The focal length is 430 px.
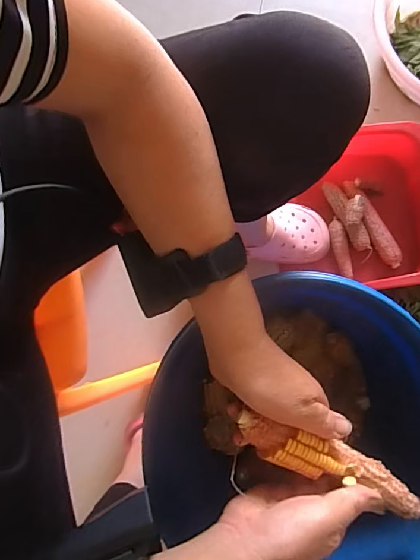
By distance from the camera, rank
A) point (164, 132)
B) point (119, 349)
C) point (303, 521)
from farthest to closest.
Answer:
point (119, 349)
point (303, 521)
point (164, 132)

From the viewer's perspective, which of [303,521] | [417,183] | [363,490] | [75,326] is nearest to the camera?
[303,521]

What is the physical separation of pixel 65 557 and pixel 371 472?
248mm

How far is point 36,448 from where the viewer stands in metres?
0.49

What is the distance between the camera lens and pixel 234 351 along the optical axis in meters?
0.32

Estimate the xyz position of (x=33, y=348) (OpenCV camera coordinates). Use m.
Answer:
(-0.201, 0.077, 0.540)

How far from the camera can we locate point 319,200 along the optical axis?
2.600ft

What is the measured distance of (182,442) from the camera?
2.283ft

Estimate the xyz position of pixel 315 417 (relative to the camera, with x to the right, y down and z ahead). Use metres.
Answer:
(0.086, 0.109, 0.345)

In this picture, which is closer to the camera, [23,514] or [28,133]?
[28,133]

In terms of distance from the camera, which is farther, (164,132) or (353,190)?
(353,190)

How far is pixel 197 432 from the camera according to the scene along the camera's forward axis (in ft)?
2.28

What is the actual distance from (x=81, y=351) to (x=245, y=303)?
0.946 feet

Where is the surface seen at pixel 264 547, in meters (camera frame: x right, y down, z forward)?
(0.039, 0.182, 0.308)

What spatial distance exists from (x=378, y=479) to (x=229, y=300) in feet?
0.73

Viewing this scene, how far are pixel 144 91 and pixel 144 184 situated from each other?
0.06 metres

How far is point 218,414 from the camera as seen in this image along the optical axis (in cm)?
67.9

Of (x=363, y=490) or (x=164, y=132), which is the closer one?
(x=164, y=132)

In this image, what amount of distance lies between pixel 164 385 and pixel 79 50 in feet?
1.81

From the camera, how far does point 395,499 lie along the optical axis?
0.39 m

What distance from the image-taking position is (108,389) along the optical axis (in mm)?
645

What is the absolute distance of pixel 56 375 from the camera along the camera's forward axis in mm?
533

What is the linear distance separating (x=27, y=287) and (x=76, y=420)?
1.187 feet
